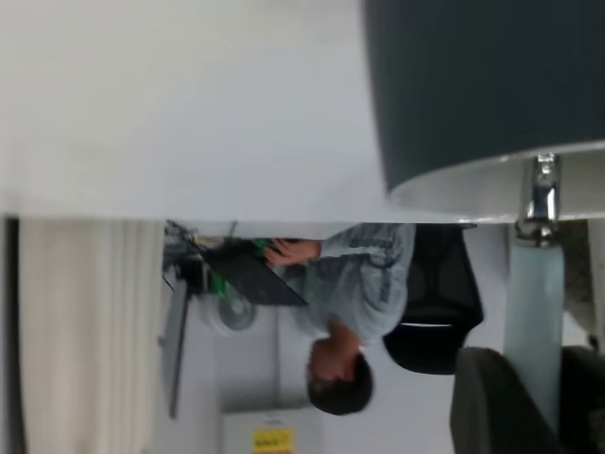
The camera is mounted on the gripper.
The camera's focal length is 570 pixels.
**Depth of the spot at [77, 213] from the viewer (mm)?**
708 mm

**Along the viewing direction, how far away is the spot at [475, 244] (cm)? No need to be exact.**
365 cm

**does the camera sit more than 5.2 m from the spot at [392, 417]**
no

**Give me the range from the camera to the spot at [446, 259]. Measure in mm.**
2581 mm

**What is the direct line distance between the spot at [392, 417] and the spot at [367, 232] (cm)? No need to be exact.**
212 cm

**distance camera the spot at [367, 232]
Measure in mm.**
1902 mm

